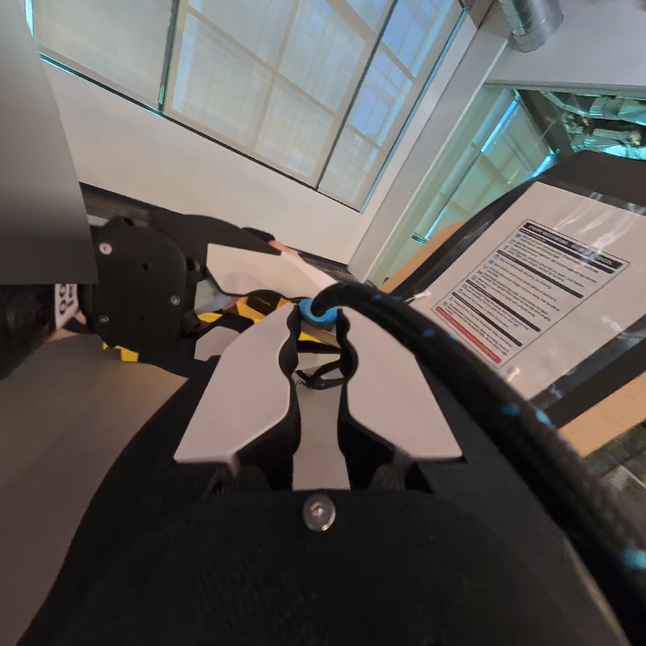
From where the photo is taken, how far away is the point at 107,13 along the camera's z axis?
177.1 cm

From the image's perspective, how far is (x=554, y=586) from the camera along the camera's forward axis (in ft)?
0.14

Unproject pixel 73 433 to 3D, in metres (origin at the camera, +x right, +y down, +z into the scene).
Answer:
(-0.241, 0.107, 0.262)

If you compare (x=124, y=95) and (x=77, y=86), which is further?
(x=124, y=95)

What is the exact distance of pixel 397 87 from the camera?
280.9 cm

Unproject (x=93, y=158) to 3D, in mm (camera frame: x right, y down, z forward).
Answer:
(-1789, -1285, 2114)

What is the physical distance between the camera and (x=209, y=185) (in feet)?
8.43

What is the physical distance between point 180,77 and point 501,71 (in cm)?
293.1

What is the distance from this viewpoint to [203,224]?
0.485ft

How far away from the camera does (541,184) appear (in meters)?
0.38

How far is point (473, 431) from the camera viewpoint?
0.07m

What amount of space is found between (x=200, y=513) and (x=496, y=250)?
464 millimetres

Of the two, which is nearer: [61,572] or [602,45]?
[61,572]

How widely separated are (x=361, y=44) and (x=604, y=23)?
1.85 meters

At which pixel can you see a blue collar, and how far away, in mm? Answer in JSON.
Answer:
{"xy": [316, 313], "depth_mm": 124}

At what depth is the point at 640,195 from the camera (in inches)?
13.23

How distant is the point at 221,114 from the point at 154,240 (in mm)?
2916

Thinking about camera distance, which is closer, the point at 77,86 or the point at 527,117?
the point at 77,86

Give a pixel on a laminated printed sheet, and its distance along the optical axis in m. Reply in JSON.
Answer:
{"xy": [524, 297], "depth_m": 0.354}
